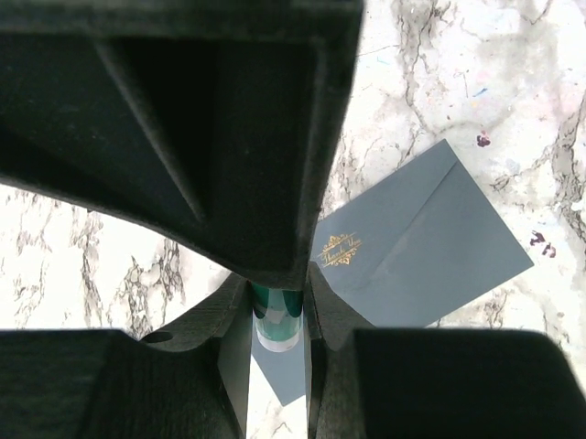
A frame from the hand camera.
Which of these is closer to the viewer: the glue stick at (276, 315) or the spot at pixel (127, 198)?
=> Looks like the spot at pixel (127, 198).
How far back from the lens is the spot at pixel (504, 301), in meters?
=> Maybe 0.257 meters.
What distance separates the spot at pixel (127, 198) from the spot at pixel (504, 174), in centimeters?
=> About 26.4 centimeters, straight-line.
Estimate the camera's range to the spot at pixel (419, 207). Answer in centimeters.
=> 27.0 centimeters or so.
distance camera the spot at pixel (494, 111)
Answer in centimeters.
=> I'd say 26.0 centimeters.
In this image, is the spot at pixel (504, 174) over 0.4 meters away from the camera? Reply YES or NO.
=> NO
